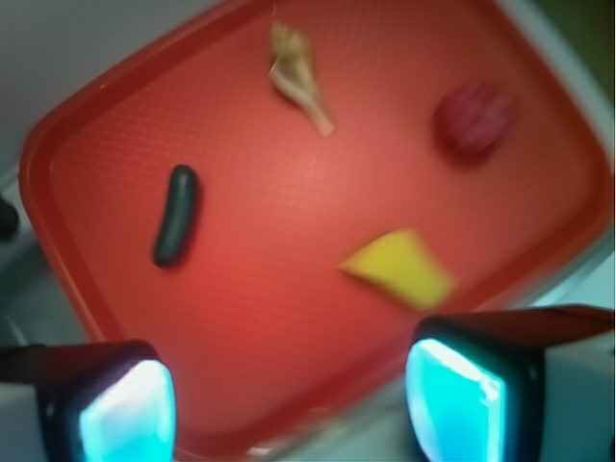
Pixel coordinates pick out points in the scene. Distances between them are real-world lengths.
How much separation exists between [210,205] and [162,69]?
0.123 metres

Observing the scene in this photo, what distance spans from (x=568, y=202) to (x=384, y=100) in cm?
16.2

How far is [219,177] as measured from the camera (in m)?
0.246

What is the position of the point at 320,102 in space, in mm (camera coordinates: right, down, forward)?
(22, -101, 239)

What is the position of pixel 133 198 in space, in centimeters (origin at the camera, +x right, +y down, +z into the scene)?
(-12.7, -2.9, 24.9)

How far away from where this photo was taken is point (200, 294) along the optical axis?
24.0 cm

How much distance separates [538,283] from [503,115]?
122 millimetres

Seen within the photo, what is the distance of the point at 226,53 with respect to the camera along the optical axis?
0.255m

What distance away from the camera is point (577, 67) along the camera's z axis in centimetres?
23.6

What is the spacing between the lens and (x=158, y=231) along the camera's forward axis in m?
0.235

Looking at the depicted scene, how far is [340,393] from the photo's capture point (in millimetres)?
217

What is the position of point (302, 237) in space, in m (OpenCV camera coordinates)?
(0.008, 0.001, 0.238)

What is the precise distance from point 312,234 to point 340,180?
0.151ft

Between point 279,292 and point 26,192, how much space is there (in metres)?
0.226

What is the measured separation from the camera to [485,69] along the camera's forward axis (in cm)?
23.9

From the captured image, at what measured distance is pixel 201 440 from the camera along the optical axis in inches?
8.92

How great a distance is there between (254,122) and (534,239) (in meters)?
0.231

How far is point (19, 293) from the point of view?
0.252m
